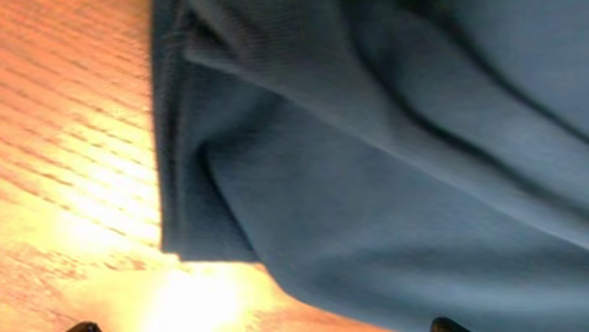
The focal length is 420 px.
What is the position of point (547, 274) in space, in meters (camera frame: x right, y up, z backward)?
(0.119, -0.052, -0.207)

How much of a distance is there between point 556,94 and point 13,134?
21.5cm

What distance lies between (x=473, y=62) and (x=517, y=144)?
41 mm

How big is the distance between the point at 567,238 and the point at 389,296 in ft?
0.285

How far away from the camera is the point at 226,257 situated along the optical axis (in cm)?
17.8

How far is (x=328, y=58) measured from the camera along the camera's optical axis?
162mm

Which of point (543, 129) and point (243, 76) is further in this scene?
point (543, 129)

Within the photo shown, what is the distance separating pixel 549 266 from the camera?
206 mm

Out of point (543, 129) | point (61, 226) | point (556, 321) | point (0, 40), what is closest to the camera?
point (0, 40)

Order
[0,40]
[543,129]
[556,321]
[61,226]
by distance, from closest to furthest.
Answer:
[0,40] < [61,226] < [543,129] < [556,321]

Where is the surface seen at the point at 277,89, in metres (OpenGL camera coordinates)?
(-0.007, 0.029, -0.161)

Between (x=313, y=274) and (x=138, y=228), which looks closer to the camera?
(x=138, y=228)

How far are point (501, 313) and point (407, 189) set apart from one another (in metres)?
0.085

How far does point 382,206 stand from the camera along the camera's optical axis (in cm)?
18.4

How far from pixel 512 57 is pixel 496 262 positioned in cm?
9.1

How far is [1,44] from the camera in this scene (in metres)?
0.140

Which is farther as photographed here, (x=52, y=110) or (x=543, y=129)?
(x=543, y=129)

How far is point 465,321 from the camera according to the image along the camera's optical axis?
20.6 cm

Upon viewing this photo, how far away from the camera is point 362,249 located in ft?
0.618

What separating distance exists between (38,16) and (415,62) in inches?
5.47

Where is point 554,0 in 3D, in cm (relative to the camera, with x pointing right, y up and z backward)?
(9.8, 6.2, -17.2)

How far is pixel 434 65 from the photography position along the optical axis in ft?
0.564

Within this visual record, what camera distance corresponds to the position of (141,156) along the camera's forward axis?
0.160 metres
